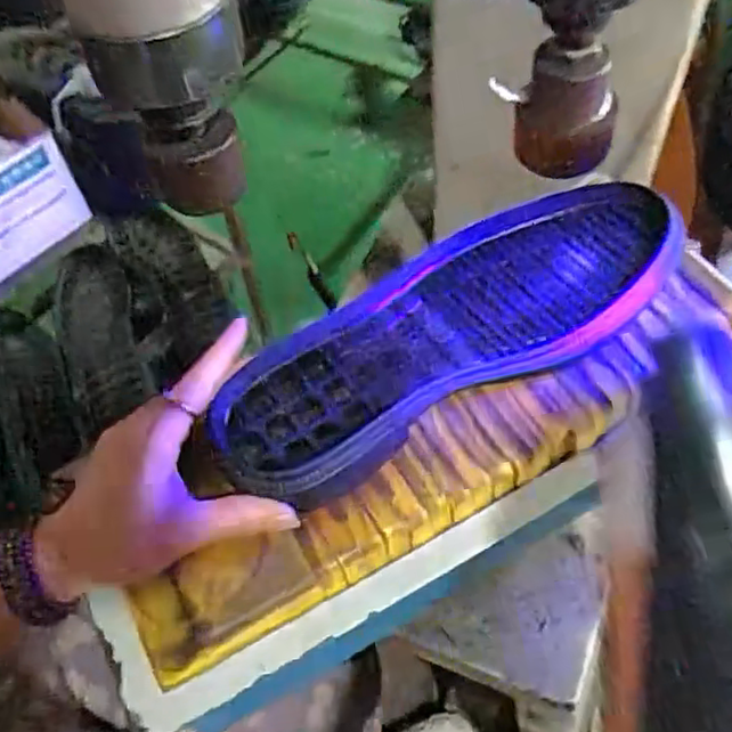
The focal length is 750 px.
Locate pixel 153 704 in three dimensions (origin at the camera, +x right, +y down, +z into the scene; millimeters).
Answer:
(-109, 174, 386)

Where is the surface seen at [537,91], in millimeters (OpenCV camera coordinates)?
(73, -117, 319)

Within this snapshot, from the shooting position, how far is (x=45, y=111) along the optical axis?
30.14 inches

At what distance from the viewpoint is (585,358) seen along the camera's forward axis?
1.419ft

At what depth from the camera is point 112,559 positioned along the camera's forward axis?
1.287ft

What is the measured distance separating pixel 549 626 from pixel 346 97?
4.962 feet

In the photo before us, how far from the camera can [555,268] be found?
0.46 metres

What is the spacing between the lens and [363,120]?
70.04 inches

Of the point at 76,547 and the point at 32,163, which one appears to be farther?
the point at 32,163

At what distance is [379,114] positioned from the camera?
175.9cm

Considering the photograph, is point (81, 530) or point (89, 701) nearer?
point (81, 530)

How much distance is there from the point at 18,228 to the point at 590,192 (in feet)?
1.68

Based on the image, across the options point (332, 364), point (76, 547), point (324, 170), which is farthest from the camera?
point (324, 170)

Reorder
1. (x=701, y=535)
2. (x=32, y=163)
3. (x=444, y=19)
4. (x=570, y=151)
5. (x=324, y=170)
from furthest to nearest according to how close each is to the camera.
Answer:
(x=324, y=170)
(x=32, y=163)
(x=444, y=19)
(x=570, y=151)
(x=701, y=535)

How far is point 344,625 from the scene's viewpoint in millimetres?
398

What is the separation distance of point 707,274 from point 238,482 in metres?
0.30

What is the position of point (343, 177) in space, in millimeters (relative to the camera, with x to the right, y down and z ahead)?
(-55, -465, 1849)

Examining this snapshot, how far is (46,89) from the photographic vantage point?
2.488 feet

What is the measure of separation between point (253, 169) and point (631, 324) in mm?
1514

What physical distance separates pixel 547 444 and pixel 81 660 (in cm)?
44.5

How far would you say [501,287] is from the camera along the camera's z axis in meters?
0.47

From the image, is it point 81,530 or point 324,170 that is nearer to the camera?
point 81,530

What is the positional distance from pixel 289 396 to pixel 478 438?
0.11 meters
